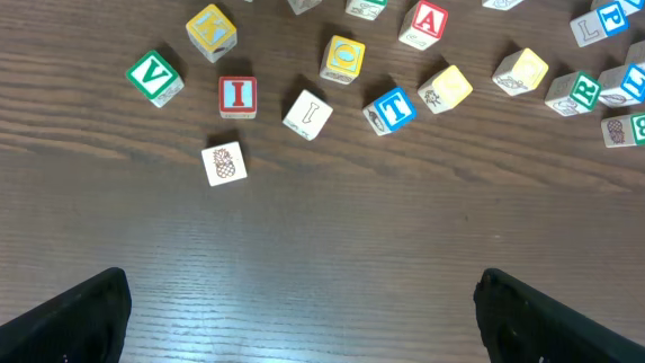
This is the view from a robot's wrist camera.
Camera stays still; the block at (211, 28) moves. Right or left to be horizontally centred?
Right.

Which sideways direction should the gripper take to line up with the cube at (446, 88)?
Right.

Compared to the block at (211, 28), which way vertically is the cube at (446, 88) in the image, down or up?
Down.

